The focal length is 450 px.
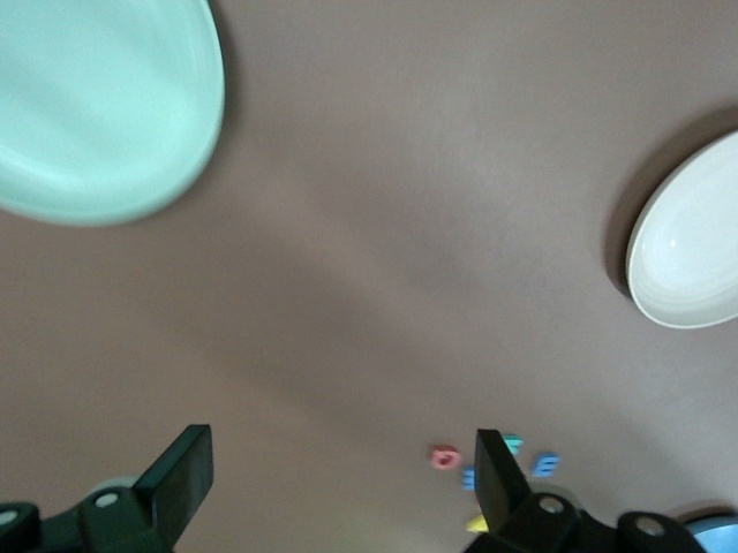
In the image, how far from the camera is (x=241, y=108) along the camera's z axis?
0.980ft

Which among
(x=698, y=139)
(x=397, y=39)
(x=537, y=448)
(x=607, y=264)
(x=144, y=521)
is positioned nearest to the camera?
(x=144, y=521)

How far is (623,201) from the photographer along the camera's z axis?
15.02 inches

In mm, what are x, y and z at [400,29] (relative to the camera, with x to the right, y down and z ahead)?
(18, -163, 287)

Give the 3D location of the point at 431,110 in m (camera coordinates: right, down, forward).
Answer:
(0.042, -0.122, 0.317)

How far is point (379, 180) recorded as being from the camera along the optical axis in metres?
0.338

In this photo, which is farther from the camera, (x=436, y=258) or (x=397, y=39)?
(x=436, y=258)

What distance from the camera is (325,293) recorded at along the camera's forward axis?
385 mm

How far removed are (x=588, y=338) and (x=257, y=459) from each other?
37.5 cm

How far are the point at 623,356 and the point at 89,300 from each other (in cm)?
52.4

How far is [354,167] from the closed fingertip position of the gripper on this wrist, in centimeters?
22.2

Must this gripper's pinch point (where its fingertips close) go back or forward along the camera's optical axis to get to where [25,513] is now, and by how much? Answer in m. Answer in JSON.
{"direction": "back", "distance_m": 0.067}

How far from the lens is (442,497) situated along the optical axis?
0.575 metres

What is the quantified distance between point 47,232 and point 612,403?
1.939 feet

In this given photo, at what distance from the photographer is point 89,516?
9.8cm

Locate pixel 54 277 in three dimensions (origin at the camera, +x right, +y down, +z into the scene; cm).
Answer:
(-24.5, -0.3, 34.1)

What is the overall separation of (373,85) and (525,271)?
0.212m

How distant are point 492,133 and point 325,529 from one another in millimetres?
517

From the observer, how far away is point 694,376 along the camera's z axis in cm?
52.4

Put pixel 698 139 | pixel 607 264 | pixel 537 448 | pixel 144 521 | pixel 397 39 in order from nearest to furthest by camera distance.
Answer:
pixel 144 521
pixel 397 39
pixel 698 139
pixel 607 264
pixel 537 448

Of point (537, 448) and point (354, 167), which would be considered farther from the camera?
point (537, 448)

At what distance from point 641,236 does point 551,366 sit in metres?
0.162

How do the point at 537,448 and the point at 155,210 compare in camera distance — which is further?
the point at 537,448

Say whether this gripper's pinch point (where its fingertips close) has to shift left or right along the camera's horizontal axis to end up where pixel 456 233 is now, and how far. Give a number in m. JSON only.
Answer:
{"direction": "right", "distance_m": 0.080}

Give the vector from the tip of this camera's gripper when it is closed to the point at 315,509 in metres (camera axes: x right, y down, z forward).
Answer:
(-0.060, 0.220, 0.384)

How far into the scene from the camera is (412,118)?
0.317 m

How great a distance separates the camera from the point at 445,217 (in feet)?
1.194
